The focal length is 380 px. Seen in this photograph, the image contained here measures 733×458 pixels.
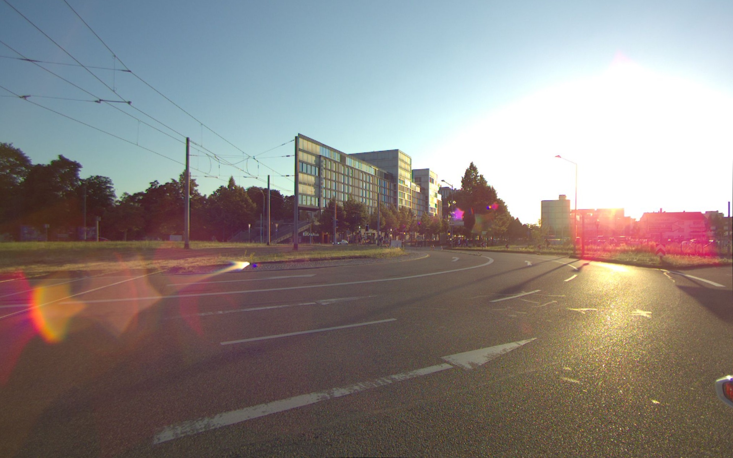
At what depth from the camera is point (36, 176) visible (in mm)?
67263

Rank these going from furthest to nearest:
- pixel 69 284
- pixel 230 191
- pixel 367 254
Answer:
pixel 230 191
pixel 367 254
pixel 69 284

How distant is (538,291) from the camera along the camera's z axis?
945 centimetres

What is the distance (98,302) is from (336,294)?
464 cm

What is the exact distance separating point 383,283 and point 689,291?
8.10 m

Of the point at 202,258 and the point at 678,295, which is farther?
the point at 202,258

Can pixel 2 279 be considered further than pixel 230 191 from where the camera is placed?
No

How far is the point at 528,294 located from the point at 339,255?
38.0 ft

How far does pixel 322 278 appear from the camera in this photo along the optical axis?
1127 centimetres

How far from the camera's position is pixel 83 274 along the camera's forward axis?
10810 millimetres

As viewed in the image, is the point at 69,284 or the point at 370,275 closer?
the point at 69,284

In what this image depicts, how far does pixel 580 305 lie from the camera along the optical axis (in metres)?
7.78

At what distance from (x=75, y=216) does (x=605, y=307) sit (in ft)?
305

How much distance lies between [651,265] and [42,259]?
2811cm

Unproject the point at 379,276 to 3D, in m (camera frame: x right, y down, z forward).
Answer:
(0.33, 1.35, 11.95)

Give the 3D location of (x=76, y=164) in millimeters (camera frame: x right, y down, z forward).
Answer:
(-54984, -12115, 70664)

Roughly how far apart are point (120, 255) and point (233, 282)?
1154 centimetres

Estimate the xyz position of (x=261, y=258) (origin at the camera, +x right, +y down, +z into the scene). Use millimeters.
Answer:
(-4617, 1081, 16056)

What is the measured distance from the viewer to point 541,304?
25.4 ft

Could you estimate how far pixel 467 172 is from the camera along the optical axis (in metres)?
69.1

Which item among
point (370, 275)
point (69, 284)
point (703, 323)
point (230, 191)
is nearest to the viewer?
point (703, 323)

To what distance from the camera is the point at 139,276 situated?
10.9m

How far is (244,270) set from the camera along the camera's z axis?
12972 mm
